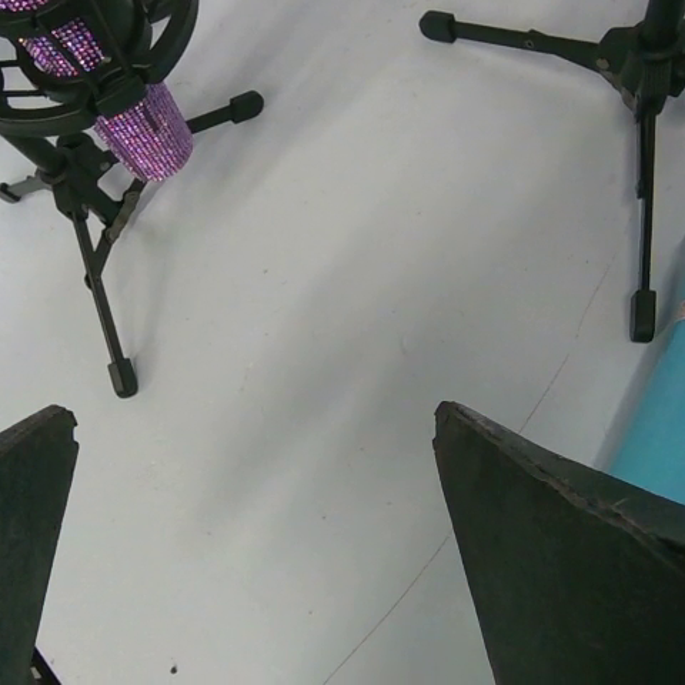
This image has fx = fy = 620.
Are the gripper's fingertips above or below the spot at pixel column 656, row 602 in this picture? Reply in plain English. The gripper's fingertips appear above the spot at pixel column 656, row 602 in the picture.
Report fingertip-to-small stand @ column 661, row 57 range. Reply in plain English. The fingertips are 24.4 cm from the small stand @ column 661, row 57.
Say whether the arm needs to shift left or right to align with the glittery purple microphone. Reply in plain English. It's left for the glittery purple microphone.
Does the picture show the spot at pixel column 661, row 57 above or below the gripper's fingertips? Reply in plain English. In the picture, the spot at pixel column 661, row 57 is above the gripper's fingertips.
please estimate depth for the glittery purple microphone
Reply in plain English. 26.8 cm or so.
